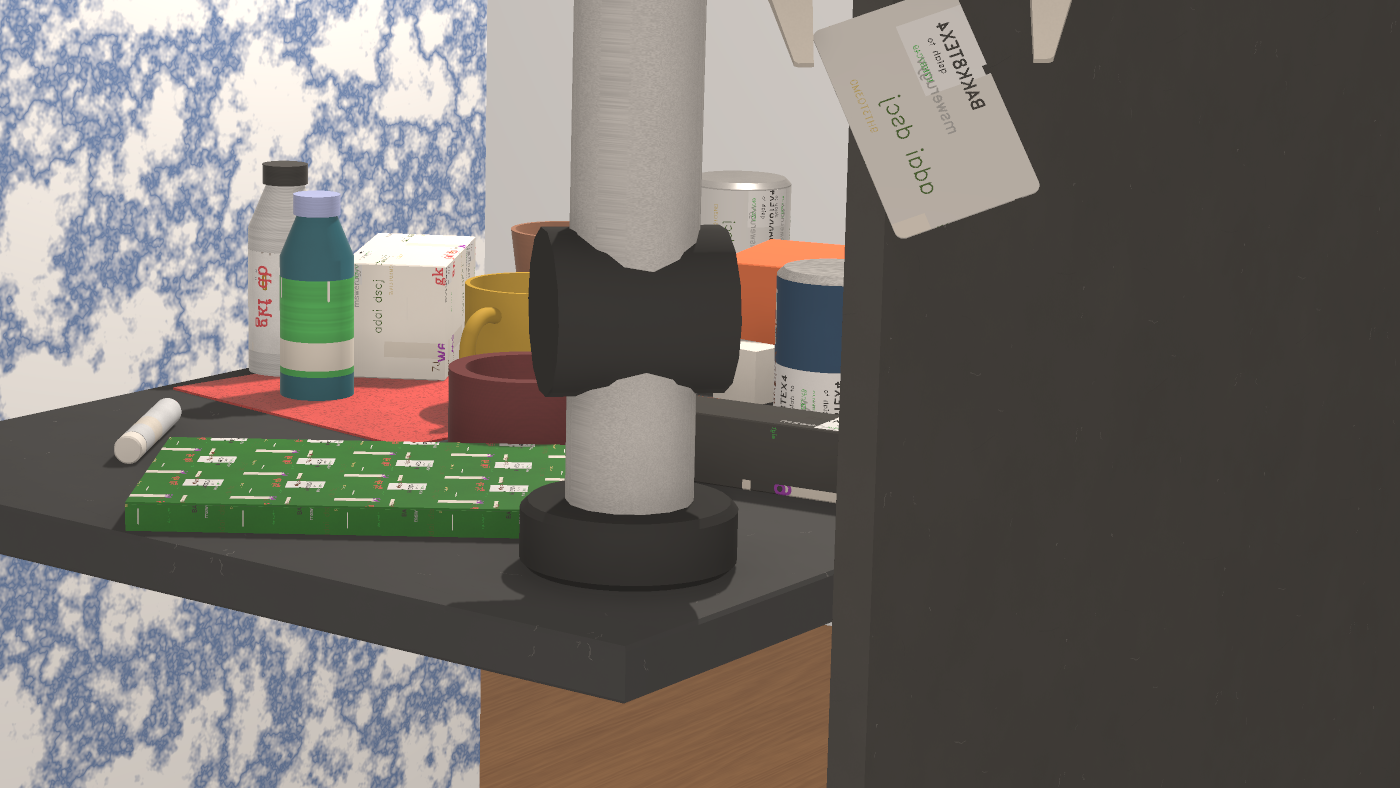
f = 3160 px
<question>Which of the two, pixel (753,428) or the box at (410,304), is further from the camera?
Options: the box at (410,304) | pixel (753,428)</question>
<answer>the box at (410,304)</answer>
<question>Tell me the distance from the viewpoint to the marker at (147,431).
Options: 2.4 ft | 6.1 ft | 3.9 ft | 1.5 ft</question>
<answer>6.1 ft</answer>
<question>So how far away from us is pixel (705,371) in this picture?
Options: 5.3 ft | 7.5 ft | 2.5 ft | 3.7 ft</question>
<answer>5.3 ft</answer>
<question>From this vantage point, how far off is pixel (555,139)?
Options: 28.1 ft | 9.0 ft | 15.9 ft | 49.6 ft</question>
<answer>15.9 ft</answer>
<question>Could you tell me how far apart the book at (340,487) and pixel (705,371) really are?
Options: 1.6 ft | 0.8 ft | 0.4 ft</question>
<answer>0.8 ft</answer>
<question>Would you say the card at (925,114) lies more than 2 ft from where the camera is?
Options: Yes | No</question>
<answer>Yes</answer>
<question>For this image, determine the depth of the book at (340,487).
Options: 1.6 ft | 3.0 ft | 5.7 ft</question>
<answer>5.7 ft</answer>
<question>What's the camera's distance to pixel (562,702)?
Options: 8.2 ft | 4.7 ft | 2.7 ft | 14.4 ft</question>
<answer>14.4 ft</answer>
